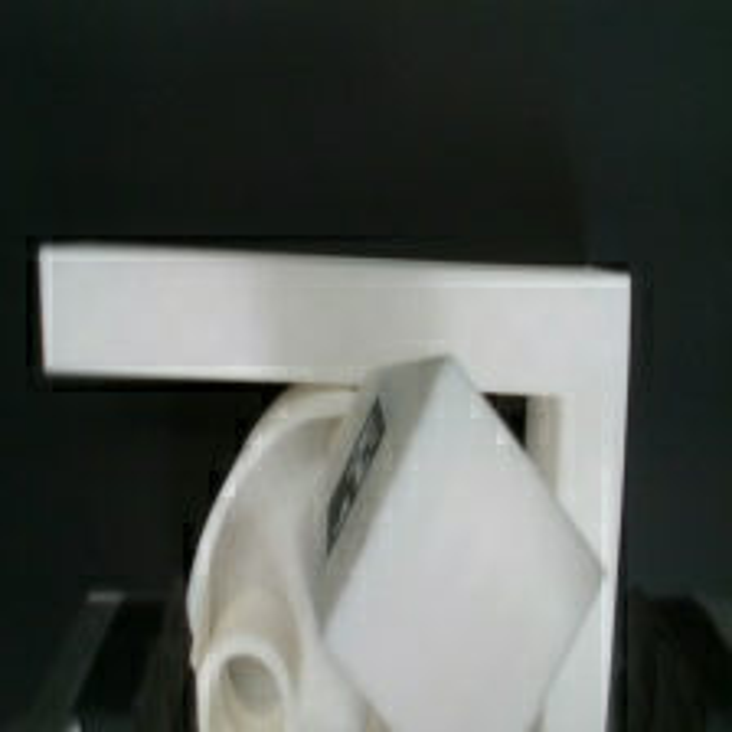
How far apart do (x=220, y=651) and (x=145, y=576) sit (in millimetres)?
43

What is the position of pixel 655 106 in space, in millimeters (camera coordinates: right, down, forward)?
(97, -49, 177)

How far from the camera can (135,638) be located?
0.072 metres

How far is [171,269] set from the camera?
144 millimetres

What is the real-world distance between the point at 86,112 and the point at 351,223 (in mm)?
88

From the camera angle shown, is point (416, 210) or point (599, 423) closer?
point (599, 423)

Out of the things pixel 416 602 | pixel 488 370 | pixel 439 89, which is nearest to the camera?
pixel 416 602

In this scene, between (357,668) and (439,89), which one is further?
(439,89)

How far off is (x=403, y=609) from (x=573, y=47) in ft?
0.447

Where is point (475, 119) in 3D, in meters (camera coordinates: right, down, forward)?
(0.035, -0.046, 0.175)

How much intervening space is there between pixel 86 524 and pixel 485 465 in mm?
153

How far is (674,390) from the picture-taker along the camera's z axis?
186 millimetres

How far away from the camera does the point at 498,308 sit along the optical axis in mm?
151

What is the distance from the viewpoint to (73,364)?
0.145 meters

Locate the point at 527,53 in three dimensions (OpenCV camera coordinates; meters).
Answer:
(0.053, -0.058, 0.174)

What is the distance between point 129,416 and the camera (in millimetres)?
178

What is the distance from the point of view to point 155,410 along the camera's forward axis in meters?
0.178

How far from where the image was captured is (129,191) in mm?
172

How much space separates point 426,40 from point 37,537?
165 mm

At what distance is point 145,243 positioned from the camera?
173 mm

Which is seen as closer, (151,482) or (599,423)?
(599,423)

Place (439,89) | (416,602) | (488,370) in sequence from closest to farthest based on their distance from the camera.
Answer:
(416,602) → (488,370) → (439,89)

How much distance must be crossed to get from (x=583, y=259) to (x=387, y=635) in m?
0.126
